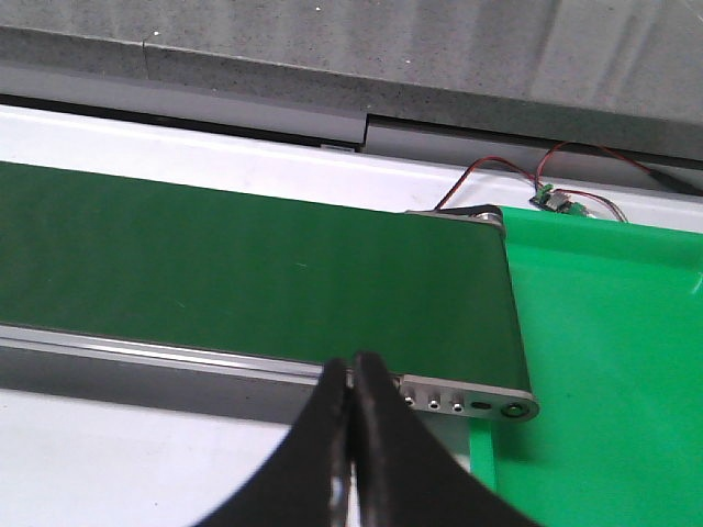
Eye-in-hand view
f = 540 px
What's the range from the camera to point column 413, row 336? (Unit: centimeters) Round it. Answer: It's about 33 centimeters away.
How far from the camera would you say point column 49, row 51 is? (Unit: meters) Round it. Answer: It's 0.53 meters away.
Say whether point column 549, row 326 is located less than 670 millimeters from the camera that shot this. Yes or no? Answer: Yes
